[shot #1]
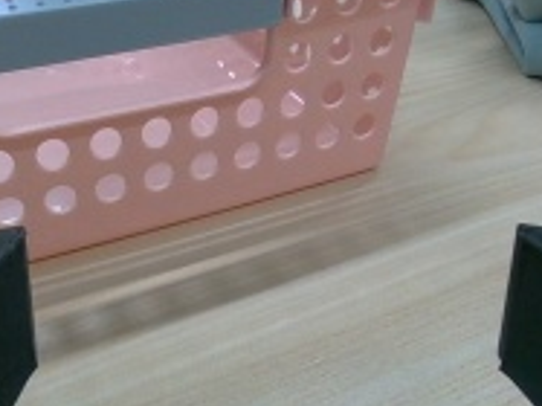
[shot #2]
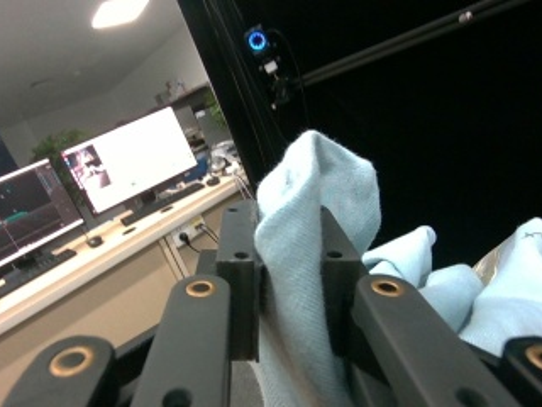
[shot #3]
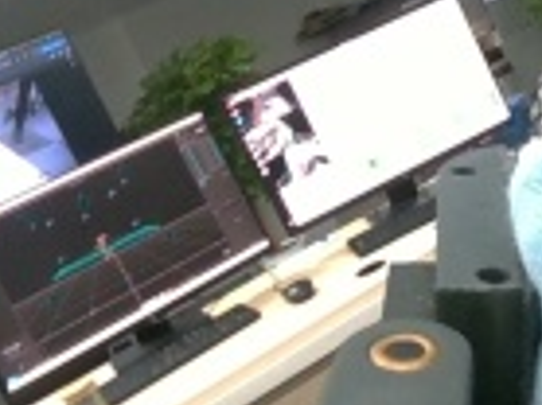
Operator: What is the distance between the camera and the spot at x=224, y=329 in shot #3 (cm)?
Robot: 182.1 cm
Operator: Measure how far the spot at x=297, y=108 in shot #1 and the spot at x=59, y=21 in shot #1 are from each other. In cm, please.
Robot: 8.6 cm
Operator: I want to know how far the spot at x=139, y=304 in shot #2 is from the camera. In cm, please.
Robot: 153.9 cm
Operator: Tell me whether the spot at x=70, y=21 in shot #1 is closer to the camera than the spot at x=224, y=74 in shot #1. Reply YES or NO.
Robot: YES
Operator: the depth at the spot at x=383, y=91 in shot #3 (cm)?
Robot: 201.6 cm
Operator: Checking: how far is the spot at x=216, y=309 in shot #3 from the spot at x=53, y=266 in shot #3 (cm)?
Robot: 36.4 cm
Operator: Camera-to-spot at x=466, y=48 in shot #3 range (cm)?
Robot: 201.3 cm
